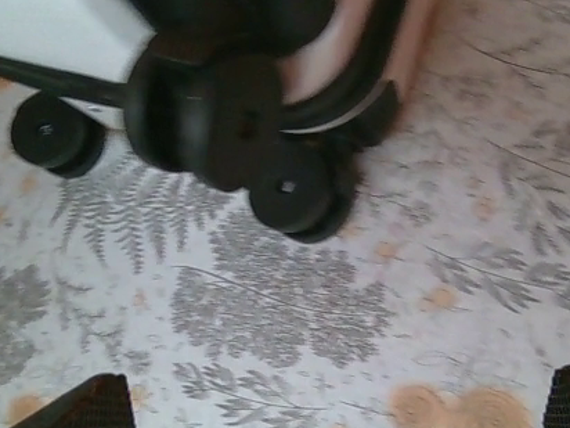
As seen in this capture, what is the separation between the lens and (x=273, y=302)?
1.180ft

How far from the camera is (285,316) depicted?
35.4 cm

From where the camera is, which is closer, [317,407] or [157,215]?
[317,407]

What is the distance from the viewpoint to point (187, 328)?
37.6cm

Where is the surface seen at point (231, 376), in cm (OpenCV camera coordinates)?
(-3.4, 10.6, 35.5)

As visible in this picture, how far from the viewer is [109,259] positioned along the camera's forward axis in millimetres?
414

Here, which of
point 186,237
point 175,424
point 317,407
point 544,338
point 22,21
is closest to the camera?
point 22,21

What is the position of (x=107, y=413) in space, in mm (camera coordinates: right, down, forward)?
(-28, 32, 89)

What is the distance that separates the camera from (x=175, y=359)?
37.2 centimetres

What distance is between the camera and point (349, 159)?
33.8 cm

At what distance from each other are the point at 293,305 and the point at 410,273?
0.079 meters

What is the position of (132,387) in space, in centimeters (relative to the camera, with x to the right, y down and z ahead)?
(-10.4, 11.9, 37.7)

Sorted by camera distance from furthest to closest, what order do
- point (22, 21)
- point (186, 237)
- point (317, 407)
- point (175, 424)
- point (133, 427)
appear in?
point (186, 237), point (175, 424), point (317, 407), point (22, 21), point (133, 427)

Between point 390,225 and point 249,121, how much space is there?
0.548 ft

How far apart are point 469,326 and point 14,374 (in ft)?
1.083

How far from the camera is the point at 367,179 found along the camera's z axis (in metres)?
0.361

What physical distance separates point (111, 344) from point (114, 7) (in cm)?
24.9

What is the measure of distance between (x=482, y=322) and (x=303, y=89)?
0.565 ft

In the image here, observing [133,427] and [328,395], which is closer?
[133,427]

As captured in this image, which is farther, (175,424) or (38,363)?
(38,363)

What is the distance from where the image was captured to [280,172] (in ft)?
1.078

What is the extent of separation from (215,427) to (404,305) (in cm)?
14.4

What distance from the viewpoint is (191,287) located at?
384mm
